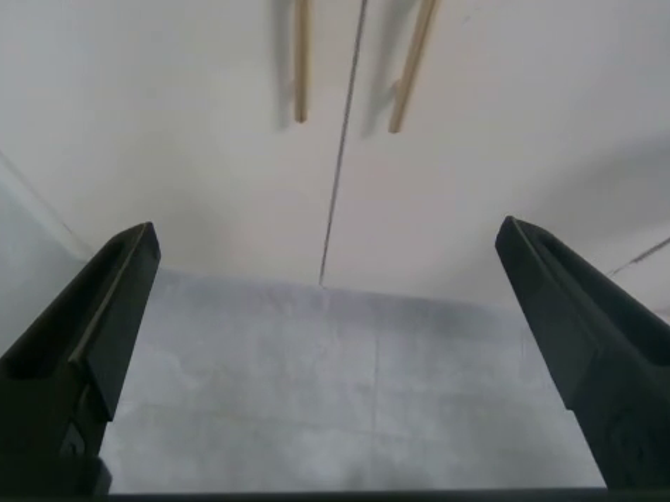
<question>How far away from the viewer does pixel x=201, y=186 sit in millimeters? Answer in JSON.</question>
<answer>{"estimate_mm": 543}</answer>
<question>Which one is closer up, pixel x=168, y=66 or the grey floor @ x=312, y=392? Answer in JSON.</question>
<answer>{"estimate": "pixel x=168, y=66"}</answer>
<question>Along the viewing direction, how far away is pixel x=539, y=192 in millimeters? Answer in JSON.</question>
<answer>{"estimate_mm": 504}</answer>
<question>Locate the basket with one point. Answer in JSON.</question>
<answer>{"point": null}</answer>
